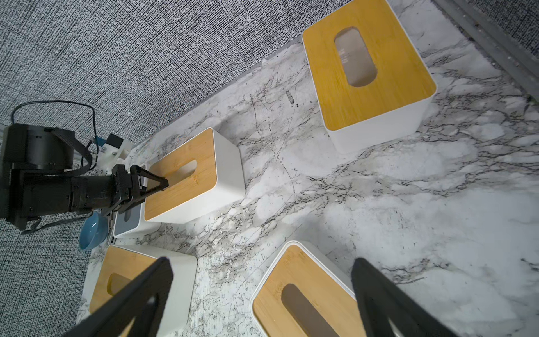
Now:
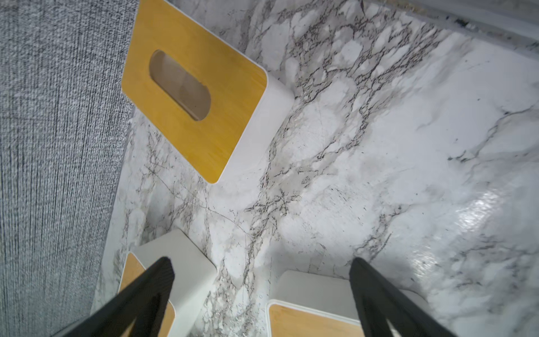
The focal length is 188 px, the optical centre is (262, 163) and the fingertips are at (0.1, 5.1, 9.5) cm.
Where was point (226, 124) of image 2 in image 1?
[374, 100]
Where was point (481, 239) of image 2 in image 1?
out of view
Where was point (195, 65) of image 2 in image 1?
[379, 53]
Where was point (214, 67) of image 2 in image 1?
[394, 62]
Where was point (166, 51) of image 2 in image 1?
[361, 31]
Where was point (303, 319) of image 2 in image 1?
[313, 272]
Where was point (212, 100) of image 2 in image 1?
[376, 80]
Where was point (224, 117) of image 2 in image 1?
[376, 95]
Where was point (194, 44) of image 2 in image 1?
[390, 41]
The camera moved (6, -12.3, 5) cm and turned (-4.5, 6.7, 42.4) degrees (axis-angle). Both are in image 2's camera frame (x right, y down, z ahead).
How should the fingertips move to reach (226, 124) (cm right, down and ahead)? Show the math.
In image 1: (374, 100)
Lens distortion: small
Without the rotation = (374, 100) rotated by (4.5, -6.7, -42.4) degrees = (277, 35)
Disparity in y = 35 - 124 = -89 px
Pixels from centre = 35 - 163 = -128 px
Depth = (focal length * move down - pixels from centre * move ahead) / disparity = (188 * (-12.3) - (-128) * 5) / (-89) = (-2312.4 - (-640)) / (-89) = -1672.4 / (-89) = 18.8 cm
Right of the camera ~ -3.6 cm
Down from the camera ~ -3.7 cm
Offset = (right, down, depth) - fingertips = (-3.6, -3.7, 18.8) - (0.1, 5.1, 9.5) = (-3.7, -8.8, 9.3) cm
Between the fingers? no
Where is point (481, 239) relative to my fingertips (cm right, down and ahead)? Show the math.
In image 1: out of view, so can't triangulate
Estimated depth ~ 18.5 cm
Right of the camera ~ 21.5 cm
Down from the camera ~ 7.0 cm
Offset = (right, down, depth) - fingertips = (21.5, 7.0, 18.5) - (0.1, 5.1, 9.5) = (21.4, 1.9, 9.0) cm
Between the fingers? no
